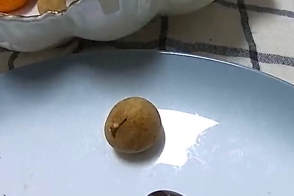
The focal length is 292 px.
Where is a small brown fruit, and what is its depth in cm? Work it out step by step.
Pixel: (134, 125)
Endpoints: (104, 132), (160, 119)
Span in the image = √((160 − 104)² + (132 − 119)²) = 57 px
Actual span ≈ 2.7 cm
Depth = focal length × actual span ÷ span in the image = 292 × 2.7 ÷ 57 = 13.8 cm
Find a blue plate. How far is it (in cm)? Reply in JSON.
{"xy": [284, 154], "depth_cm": 14.1}
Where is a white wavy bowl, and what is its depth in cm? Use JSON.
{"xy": [119, 21], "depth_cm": 13.7}
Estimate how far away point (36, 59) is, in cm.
18.8
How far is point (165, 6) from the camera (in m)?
0.145
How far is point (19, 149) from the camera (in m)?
0.150
